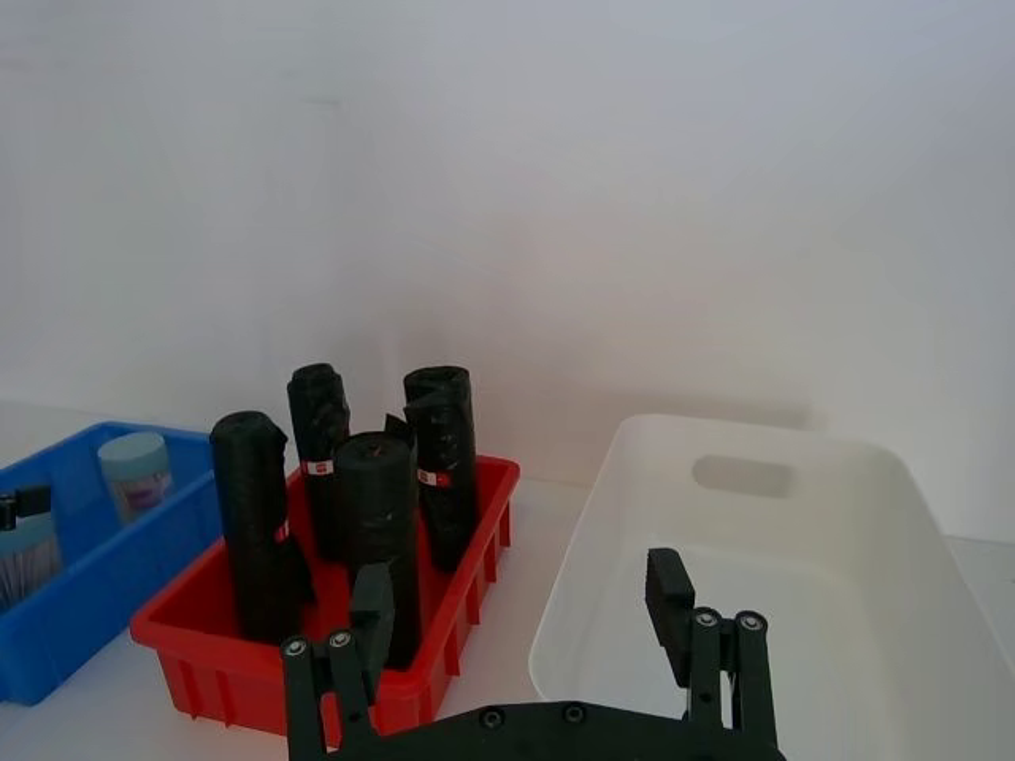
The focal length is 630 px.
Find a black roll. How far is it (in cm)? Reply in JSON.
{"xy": [438, 392], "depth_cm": 43.1}
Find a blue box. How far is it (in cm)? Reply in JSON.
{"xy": [118, 563], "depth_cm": 42.5}
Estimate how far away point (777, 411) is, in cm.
53.9
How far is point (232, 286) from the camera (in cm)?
64.9
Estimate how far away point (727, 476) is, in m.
0.489
